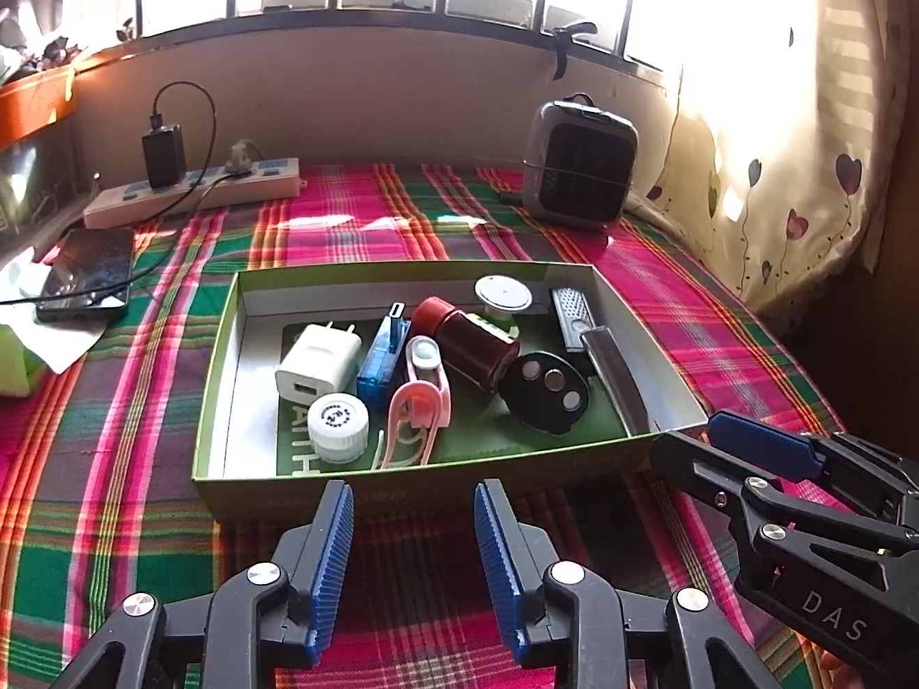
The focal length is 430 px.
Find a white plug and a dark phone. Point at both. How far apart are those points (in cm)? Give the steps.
White plug: at (317, 366), depth ≈ 20.4 cm
Dark phone: at (94, 257), depth ≈ 27.8 cm
Gap in the image plane ≈ 24.4 cm
Depth gap = 27.8 − 20.4 = 7.4 cm
Total distance = √(gap in the image plane² + depth gap²) = √(24.4² + 7.4²) = 25.5 cm
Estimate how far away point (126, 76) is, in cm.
37.4
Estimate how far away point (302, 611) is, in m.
0.07
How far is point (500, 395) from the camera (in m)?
0.22
